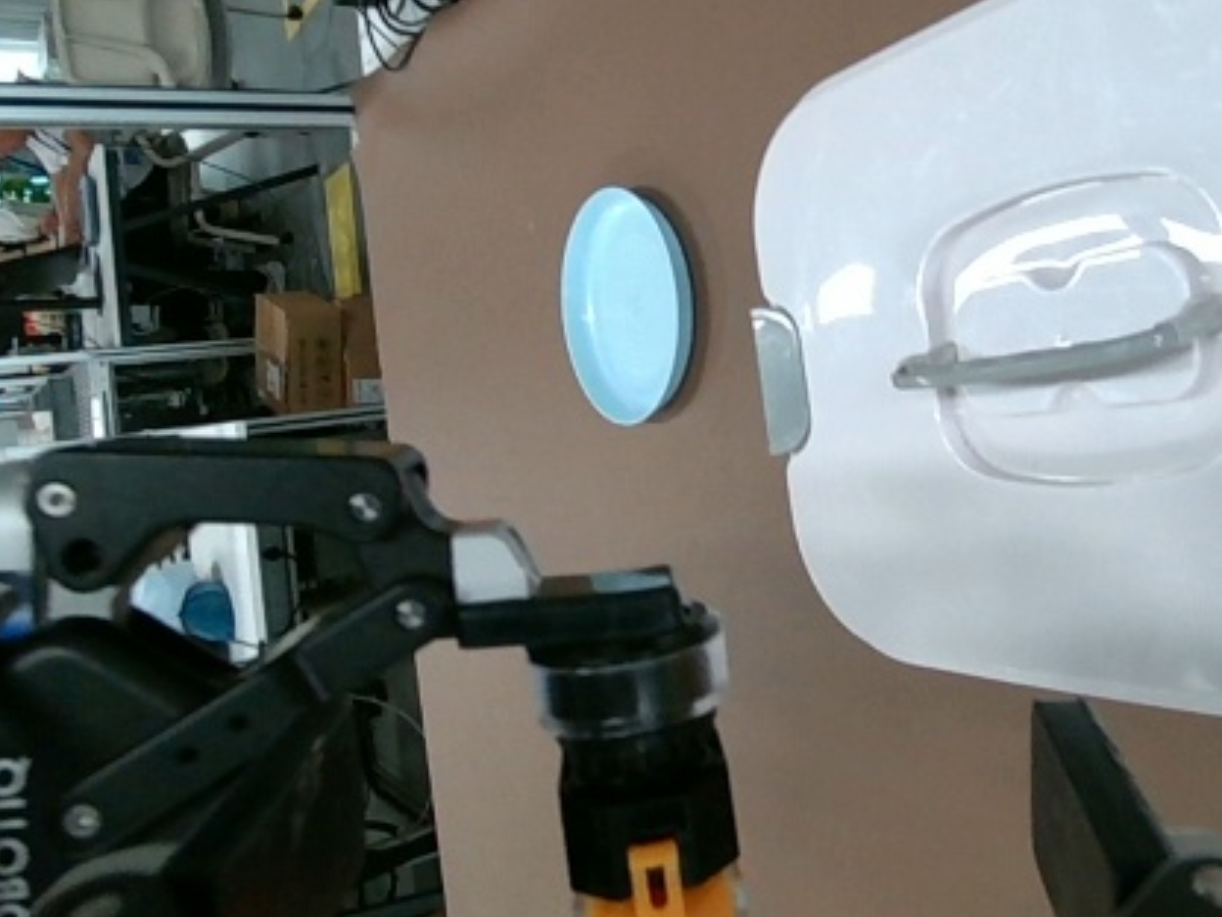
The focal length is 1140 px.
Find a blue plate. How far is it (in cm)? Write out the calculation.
Location: (624, 263)
Edges: (627, 192), (627, 424)
Span in the image = 424 - 192 = 232 px
True span ≈ 18.4 cm
Depth = focal length * true span / span in the image = 1140 * 18.4 / 232 = 90.4 cm
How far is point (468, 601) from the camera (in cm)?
26.0
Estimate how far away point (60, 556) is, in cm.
25.2
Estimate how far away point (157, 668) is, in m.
0.245
